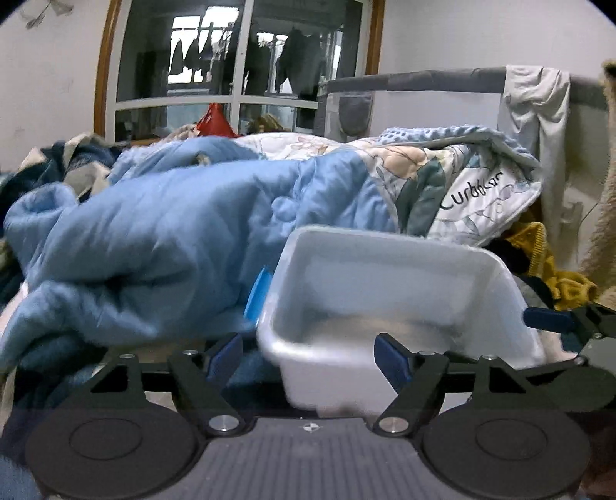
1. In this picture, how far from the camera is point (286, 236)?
Point (286, 236) has a depth from the camera of 0.354 metres.
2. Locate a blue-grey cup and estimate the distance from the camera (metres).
There isn't a blue-grey cup in this view.
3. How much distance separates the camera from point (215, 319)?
Looking through the camera, point (215, 319) is about 0.342 metres away.
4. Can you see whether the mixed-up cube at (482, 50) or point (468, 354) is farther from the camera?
I don't see a mixed-up cube.
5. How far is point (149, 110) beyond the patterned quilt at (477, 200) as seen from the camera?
The camera's distance to point (149, 110) is greater than its distance to the patterned quilt at (477, 200) by 1.389 metres.
